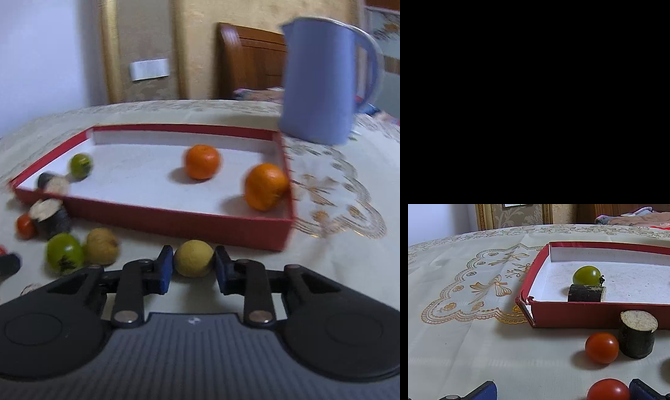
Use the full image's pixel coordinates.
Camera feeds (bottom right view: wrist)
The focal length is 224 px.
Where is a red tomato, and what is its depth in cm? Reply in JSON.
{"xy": [608, 396], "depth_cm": 13.3}
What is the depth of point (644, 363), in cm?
18.0
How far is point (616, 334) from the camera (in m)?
0.207
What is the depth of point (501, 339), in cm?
20.6
